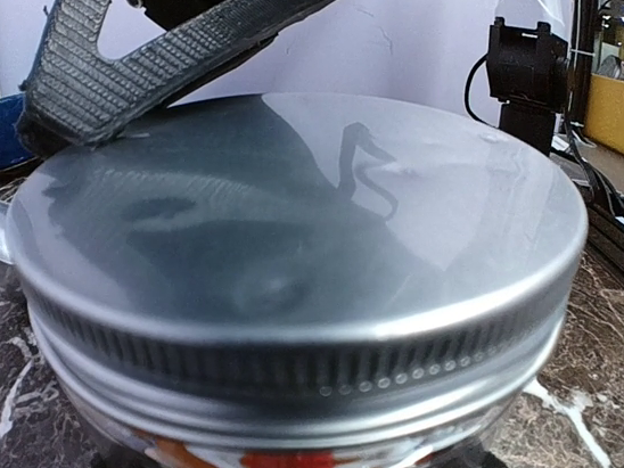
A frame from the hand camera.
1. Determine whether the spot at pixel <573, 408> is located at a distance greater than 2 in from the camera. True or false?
true
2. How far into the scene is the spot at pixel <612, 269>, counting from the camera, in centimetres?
Looks like 21.5 cm.
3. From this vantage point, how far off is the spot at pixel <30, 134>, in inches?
Close to 2.3 in.
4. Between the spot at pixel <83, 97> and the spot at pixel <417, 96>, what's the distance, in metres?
approx 0.575 m
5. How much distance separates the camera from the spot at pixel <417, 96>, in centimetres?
About 56.5 cm.
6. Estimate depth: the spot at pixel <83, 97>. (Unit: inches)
Around 2.4 in.
